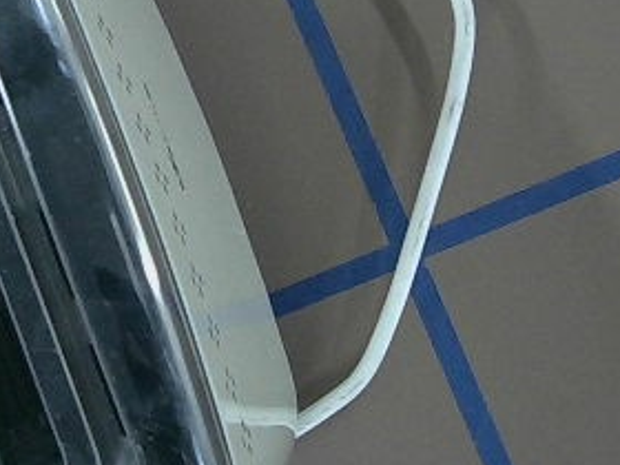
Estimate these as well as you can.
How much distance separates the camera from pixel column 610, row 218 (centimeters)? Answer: 39.2
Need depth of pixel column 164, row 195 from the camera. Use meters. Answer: 0.252
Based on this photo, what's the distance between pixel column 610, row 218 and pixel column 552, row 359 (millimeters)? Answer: 58
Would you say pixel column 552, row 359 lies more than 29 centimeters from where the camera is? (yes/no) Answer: yes
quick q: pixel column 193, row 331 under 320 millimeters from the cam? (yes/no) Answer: yes
